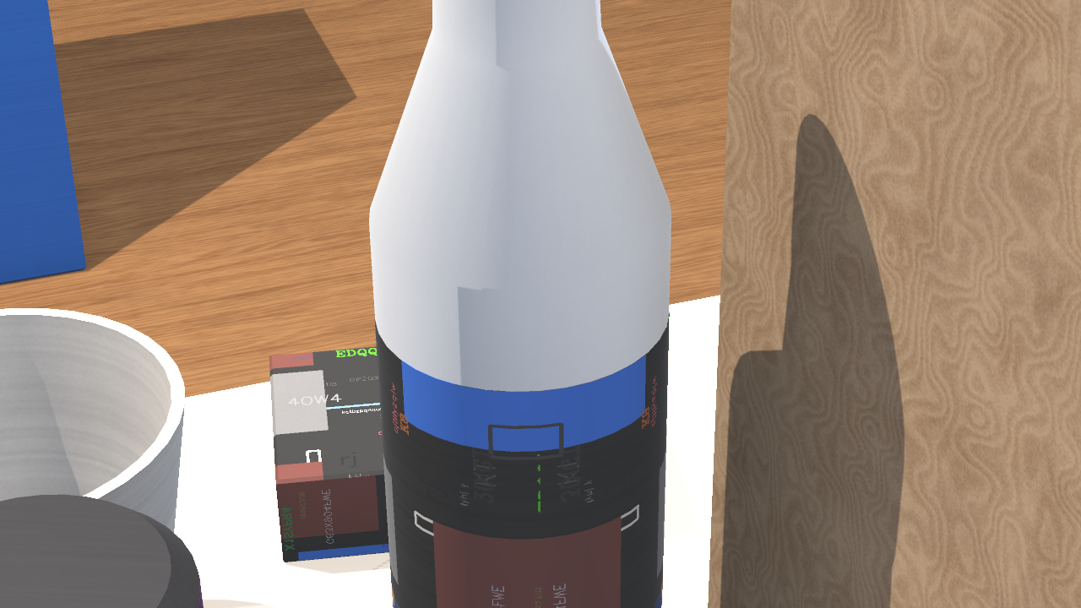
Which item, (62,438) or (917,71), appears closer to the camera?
(917,71)

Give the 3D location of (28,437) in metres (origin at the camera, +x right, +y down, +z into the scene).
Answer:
(-0.125, 0.032, 0.506)

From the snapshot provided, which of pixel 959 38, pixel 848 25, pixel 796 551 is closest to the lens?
pixel 959 38

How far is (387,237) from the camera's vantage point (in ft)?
1.314

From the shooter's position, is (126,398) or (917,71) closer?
(917,71)

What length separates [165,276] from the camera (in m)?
1.862

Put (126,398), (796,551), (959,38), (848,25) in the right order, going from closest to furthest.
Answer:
(959,38), (848,25), (796,551), (126,398)

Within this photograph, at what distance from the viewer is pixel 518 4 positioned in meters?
0.374

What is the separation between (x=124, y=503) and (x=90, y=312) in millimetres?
1405

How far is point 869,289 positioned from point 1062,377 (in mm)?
58

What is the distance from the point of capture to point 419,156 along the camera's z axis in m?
0.392

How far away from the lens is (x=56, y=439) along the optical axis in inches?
19.93

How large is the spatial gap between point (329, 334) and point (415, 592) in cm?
134.5

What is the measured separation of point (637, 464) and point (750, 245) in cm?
5.1

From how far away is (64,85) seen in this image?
2200mm

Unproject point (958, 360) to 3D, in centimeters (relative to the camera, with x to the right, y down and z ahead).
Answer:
(7.4, 1.0, 36.7)

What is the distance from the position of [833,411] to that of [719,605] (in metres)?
0.090

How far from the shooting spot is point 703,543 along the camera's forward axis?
1.786 feet

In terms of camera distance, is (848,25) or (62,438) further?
(62,438)

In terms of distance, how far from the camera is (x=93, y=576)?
0.324 meters

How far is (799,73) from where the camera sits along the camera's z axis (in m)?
0.396

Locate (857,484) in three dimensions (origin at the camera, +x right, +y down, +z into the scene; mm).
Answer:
(63, 36, 412)

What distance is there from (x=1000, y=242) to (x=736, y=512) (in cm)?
13.8
